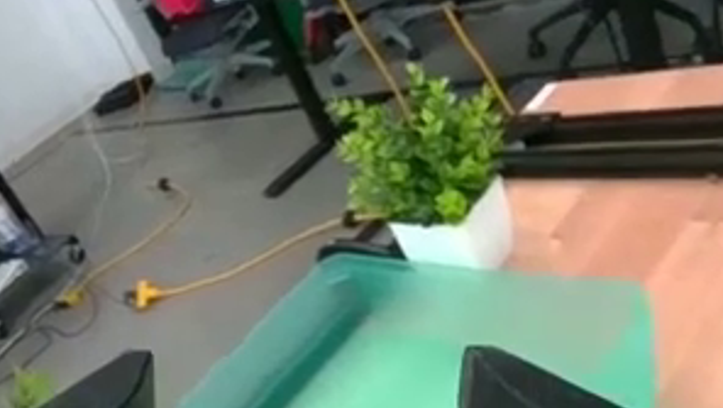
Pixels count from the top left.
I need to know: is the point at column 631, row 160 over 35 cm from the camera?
yep

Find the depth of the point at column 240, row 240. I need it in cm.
Looks like 293 cm.

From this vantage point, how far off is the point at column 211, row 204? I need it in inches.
The point at column 211, row 204 sits about 133 in away.

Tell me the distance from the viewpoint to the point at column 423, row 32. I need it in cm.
Around 401 cm.

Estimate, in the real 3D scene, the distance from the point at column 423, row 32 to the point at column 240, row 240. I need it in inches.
Best guess: 64 in.

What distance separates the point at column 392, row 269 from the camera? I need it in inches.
Roughly 23 in from the viewpoint.

